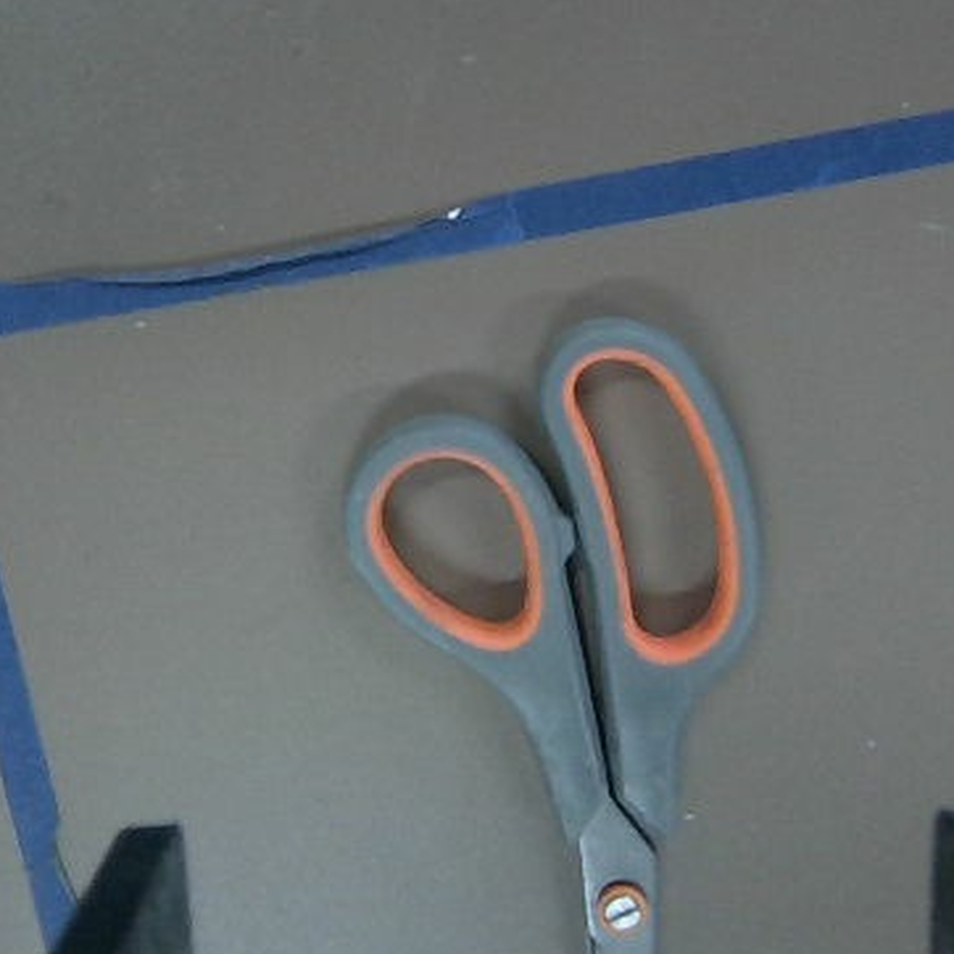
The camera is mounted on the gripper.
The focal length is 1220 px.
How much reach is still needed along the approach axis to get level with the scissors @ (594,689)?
About 8.6 centimeters.

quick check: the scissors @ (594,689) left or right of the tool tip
Right.

